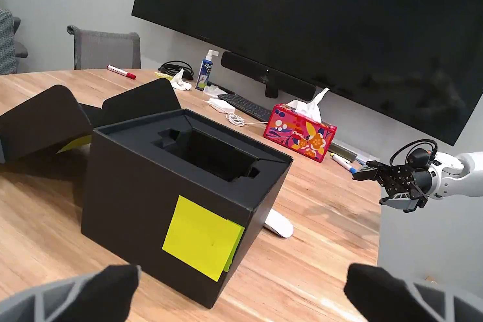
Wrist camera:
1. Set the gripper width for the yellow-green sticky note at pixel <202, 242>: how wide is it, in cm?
About 8.1 centimeters across.
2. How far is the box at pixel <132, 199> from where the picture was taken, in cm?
I'd estimate 36.4 centimeters.
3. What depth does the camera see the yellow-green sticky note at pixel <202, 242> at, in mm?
Around 349 millimeters.
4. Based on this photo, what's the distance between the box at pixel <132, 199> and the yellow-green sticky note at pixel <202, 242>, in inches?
Approximately 3.9 inches.
